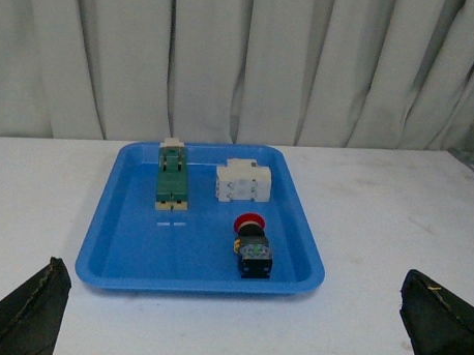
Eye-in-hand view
Q: Must the jaws be moved left so they line up with the tray at (161, 246)?
A: yep
Q: From the tips of the fingers, how far forward along the approach axis is the tray at (161, 246) (centimetres)?
A: 32.1 centimeters
